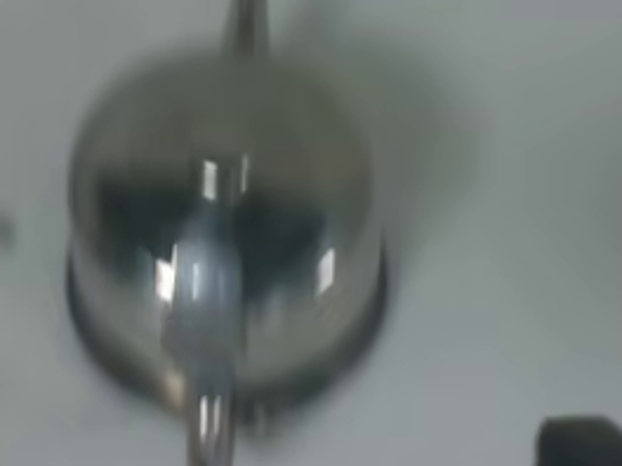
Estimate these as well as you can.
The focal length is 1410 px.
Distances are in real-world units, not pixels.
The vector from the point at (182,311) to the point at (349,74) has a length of 14.5 centimetres.
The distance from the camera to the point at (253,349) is 35.0 centimetres.
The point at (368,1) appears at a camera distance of 46.0 centimetres.
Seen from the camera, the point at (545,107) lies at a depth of 44.9 centimetres.
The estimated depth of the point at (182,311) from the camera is 33.1 centimetres.
